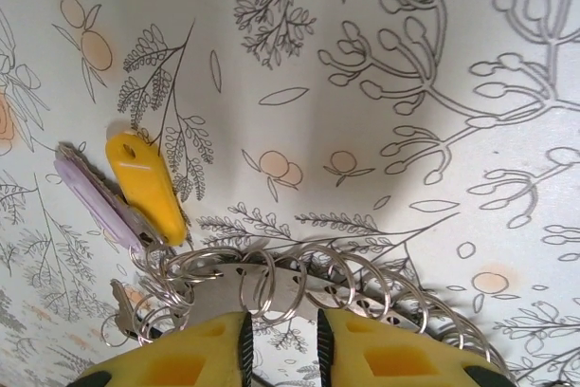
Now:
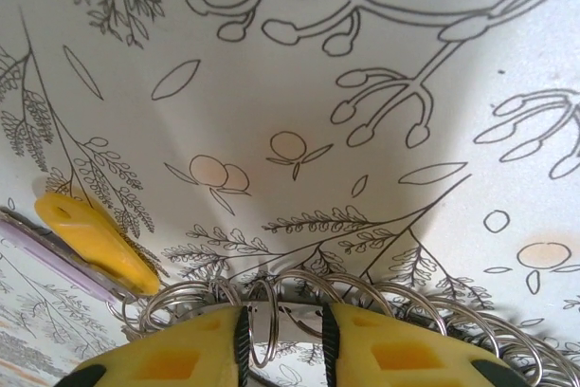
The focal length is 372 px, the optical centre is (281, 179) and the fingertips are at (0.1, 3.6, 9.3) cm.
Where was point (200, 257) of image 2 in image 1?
[229, 230]
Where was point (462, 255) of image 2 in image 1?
[435, 271]
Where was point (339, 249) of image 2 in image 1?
[347, 247]
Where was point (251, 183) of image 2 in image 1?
[303, 181]
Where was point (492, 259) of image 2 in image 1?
[455, 278]
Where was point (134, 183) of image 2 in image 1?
[207, 158]
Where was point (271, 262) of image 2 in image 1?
[288, 246]
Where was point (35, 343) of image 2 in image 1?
[5, 282]
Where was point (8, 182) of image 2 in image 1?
[92, 128]
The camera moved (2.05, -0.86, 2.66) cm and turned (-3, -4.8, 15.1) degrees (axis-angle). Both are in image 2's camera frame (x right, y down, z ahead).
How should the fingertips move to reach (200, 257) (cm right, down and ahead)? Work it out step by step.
In image 1: (229, 230)
Lens distortion: small
Corrected for the turn = (229, 230) rotated by (3, 4.8, -15.1) degrees = (273, 218)
Disparity in x = 273 − 200 = 73 px
Pixels from centre = 273 − 281 = -8 px
Depth = (focal length × move right − pixels from centre × move ahead) / disparity = (372 × 2.05 − (-8) × 2.66) / 73 = (762.6 − (-21.28)) / 73 = 783.88 / 73 = 10.7 cm
Right of the camera = (x − centre x) × depth / focal length = (200 − 281) × 10.7 / 372 = -2.3 cm
Down from the camera = (y − centre y) × depth / focal length = (257 − 179) × 10.7 / 372 = 2.2 cm
From the fingertips = (right, down, depth) − fingertips = (-2.3, 2.2, 10.7) − (0.1, 3.6, 9.3) = (-2.4, -1.4, 1.4) cm
Between the fingers? no
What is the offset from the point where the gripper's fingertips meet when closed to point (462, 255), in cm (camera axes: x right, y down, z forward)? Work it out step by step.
In image 1: (435, 271)
Lens distortion: small
Corrected for the turn = (435, 271) rotated by (3, 4.8, -15.1) degrees = (488, 206)
Disparity in y = 206 − 255 = -49 px
Pixels from centre = 206 − 179 = 27 px
Depth = (focal length × move down − pixels from centre × move ahead) / disparity = (372 × (-0.86) − 27 × 2.66) / (-49) = (-319.92 − 71.82) / (-49) = -391.74 / (-49) = 8.0 cm
Right of the camera = (x − centre x) × depth / focal length = (462 − 281) × 8.0 / 372 = 3.9 cm
Down from the camera = (y − centre y) × depth / focal length = (255 − 179) × 8.0 / 372 = 1.6 cm
From the fingertips = (right, down, depth) − fingertips = (3.9, 1.6, 8.0) − (0.1, 3.6, 9.3) = (3.8, -2.0, -1.3) cm
Between the fingers? no
